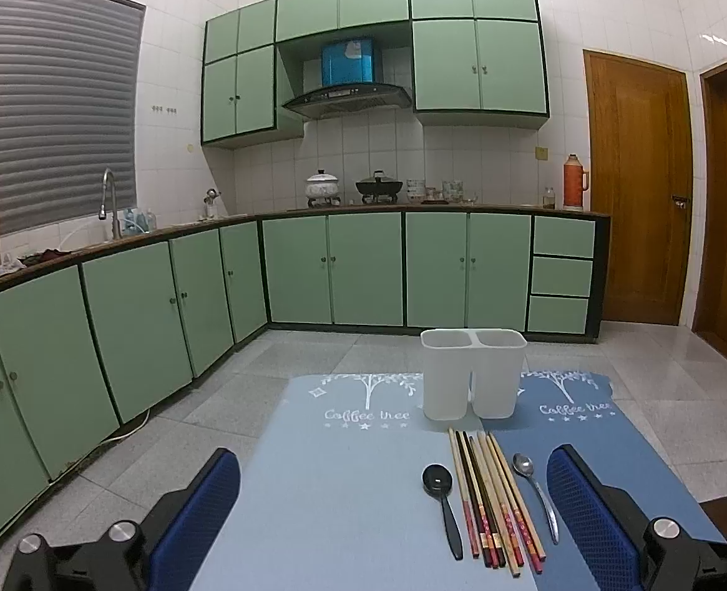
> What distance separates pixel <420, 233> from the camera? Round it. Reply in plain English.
The depth is 2.2 m.
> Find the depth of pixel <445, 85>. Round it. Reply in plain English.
Pixel <445, 85> sits about 2.0 m away.
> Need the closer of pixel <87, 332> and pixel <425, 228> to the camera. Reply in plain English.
Pixel <87, 332> is in front.
